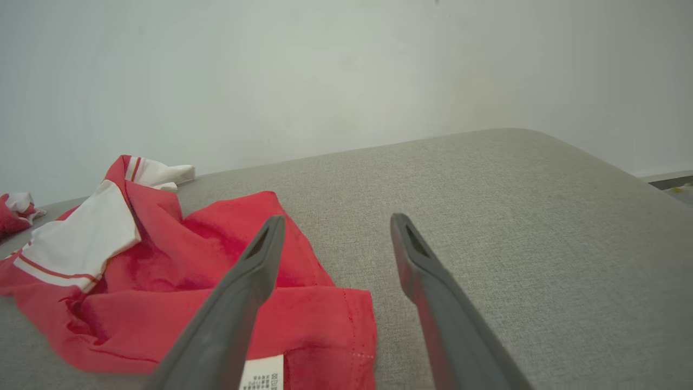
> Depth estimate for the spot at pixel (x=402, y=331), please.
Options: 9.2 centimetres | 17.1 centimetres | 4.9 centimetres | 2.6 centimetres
17.1 centimetres
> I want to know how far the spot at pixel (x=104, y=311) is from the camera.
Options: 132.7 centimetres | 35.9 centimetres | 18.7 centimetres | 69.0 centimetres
18.7 centimetres
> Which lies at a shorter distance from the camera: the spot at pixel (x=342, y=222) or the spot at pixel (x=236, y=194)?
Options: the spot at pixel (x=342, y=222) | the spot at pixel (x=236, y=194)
the spot at pixel (x=342, y=222)
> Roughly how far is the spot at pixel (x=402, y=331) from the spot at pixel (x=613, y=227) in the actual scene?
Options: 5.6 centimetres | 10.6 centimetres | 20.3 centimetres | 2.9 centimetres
20.3 centimetres
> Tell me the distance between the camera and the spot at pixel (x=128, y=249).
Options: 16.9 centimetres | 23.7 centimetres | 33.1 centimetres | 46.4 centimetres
23.7 centimetres
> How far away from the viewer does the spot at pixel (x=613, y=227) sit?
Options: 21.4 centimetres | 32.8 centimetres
21.4 centimetres
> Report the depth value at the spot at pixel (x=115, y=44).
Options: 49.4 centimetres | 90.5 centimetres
49.4 centimetres
